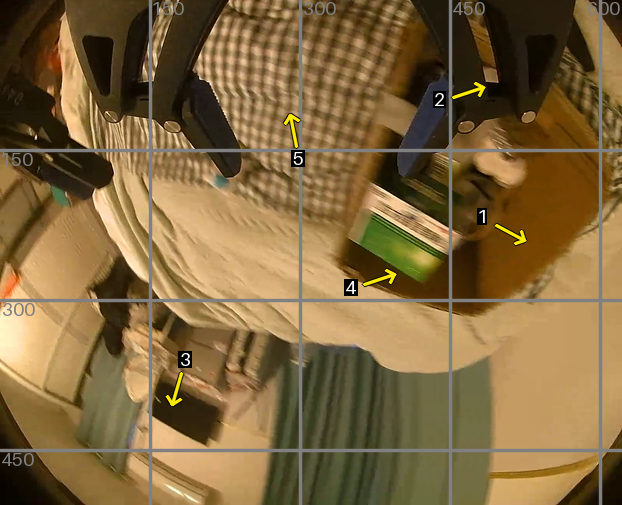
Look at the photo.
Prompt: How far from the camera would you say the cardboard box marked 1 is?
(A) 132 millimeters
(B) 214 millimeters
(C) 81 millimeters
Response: B

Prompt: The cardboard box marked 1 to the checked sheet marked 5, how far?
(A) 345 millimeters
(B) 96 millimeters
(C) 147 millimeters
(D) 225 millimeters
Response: A

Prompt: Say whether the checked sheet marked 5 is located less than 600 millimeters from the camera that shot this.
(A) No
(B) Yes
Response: B

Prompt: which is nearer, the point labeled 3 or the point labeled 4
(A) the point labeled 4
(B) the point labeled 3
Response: A

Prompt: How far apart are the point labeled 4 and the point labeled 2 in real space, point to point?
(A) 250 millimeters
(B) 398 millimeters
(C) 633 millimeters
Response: A

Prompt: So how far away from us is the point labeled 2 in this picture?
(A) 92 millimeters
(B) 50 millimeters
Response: B

